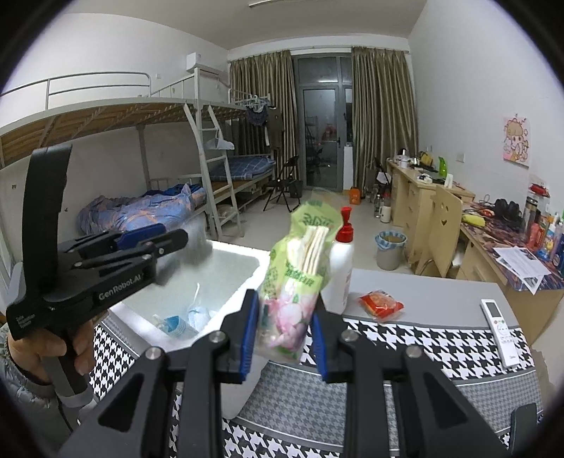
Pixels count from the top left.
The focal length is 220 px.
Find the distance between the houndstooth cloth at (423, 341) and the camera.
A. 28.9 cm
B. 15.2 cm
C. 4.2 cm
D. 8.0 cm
A. 28.9 cm
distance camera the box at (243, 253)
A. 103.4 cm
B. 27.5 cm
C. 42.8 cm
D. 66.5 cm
B. 27.5 cm
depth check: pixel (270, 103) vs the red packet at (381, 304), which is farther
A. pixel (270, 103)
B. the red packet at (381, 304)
A. pixel (270, 103)
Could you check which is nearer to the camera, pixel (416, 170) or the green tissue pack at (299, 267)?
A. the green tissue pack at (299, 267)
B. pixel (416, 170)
A. the green tissue pack at (299, 267)
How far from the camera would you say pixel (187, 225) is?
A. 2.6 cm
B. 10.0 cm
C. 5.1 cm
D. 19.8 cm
D. 19.8 cm
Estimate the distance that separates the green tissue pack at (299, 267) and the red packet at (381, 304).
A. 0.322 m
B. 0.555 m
A. 0.322 m
